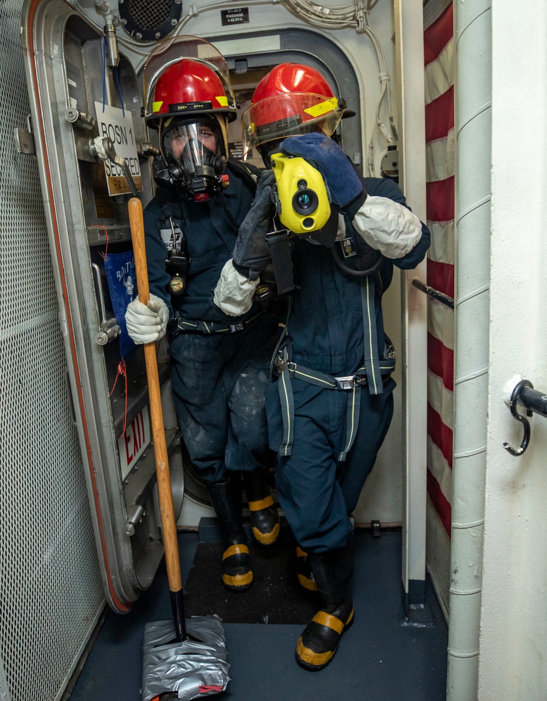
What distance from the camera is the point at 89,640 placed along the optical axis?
91.5 inches

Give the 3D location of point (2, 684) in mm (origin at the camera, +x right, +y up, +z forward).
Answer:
(-717, -884, 1510)

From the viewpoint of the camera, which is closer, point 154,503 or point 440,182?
point 440,182

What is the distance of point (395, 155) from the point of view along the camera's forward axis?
7.52 ft

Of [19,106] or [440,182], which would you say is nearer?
[19,106]

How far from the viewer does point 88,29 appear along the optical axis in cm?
192

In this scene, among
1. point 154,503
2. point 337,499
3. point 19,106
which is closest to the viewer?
point 19,106

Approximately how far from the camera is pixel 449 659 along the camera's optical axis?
4.65 ft

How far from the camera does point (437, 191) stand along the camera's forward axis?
2217mm

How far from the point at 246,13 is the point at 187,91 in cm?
59

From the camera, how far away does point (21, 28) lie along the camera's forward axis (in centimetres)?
162

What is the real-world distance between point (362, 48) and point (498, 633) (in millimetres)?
2244

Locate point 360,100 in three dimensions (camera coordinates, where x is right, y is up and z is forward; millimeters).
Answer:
(376, 1078, 2461)

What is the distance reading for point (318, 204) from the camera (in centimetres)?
161

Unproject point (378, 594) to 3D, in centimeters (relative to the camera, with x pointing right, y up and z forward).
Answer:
(47, -108, 254)

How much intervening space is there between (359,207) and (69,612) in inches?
69.3

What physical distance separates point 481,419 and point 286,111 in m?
1.23

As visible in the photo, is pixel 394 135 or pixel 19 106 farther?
pixel 394 135

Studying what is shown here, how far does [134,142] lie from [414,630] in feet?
7.54

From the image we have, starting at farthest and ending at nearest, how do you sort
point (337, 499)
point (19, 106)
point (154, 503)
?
point (154, 503) → point (337, 499) → point (19, 106)

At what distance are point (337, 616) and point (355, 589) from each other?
1.06 feet

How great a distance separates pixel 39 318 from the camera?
1.90 meters

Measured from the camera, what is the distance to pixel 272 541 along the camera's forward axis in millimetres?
2705
